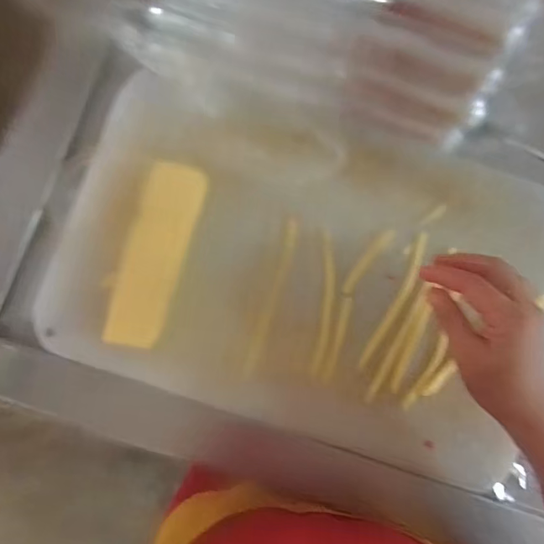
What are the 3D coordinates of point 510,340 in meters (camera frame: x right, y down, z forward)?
(0.163, 0.047, 0.297)

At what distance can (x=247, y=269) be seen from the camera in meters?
0.399

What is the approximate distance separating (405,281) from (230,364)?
178mm

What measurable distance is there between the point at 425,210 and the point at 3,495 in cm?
134.8

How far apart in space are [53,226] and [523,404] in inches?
16.07

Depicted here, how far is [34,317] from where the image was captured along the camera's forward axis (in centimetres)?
39.2

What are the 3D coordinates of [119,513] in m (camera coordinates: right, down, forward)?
(-0.413, 0.654, 1.171)

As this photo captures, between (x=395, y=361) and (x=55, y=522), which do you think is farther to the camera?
(x=55, y=522)

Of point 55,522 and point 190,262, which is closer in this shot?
point 190,262

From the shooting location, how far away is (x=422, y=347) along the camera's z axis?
39.7cm

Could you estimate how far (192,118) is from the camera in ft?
1.296

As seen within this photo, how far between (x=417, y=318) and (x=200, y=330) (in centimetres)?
19.8

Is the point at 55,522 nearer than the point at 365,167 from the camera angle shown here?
No

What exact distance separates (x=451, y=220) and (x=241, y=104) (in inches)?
8.84

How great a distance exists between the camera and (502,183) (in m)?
0.420

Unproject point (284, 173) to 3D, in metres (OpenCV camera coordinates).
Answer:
(0.012, -0.093, 0.408)

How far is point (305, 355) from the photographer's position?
388 millimetres

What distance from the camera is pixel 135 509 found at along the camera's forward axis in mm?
1168

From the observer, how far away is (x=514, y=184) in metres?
0.420

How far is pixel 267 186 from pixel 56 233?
0.652 feet

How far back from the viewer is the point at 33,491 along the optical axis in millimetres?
1187
